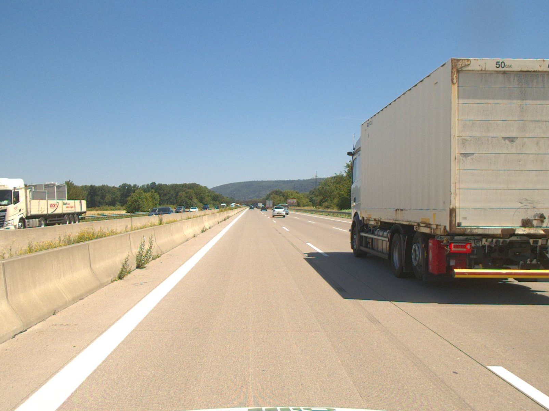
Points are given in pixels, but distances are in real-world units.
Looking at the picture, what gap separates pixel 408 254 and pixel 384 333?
16.8 ft

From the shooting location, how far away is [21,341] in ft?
19.9

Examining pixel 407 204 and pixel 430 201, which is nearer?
pixel 430 201

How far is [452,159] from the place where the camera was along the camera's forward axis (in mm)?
9018

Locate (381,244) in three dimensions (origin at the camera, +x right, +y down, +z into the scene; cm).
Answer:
(271, 95, 1409)

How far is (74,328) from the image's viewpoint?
6.80 metres

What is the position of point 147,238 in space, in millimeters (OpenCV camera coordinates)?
(-3573, 890, 15471)

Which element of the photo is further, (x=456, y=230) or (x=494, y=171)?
(x=456, y=230)

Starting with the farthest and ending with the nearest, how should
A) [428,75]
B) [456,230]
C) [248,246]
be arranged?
1. [248,246]
2. [428,75]
3. [456,230]

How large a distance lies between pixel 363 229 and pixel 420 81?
6322mm

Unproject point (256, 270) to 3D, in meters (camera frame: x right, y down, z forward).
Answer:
(-0.43, 1.47, 13.19)

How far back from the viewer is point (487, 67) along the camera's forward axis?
787 cm

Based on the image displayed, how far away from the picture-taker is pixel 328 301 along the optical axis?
29.5 feet

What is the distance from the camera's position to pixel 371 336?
21.8 ft

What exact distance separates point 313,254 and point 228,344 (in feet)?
37.5

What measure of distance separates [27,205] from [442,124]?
35.0 meters

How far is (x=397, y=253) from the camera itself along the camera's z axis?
12672 millimetres

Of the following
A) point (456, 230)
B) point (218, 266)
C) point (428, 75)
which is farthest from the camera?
point (218, 266)

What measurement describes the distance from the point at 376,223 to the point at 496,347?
27.5ft

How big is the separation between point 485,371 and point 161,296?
5.57 metres

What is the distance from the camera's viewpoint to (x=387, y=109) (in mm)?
13368

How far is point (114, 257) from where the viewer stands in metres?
11.8

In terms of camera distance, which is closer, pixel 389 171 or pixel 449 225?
pixel 449 225
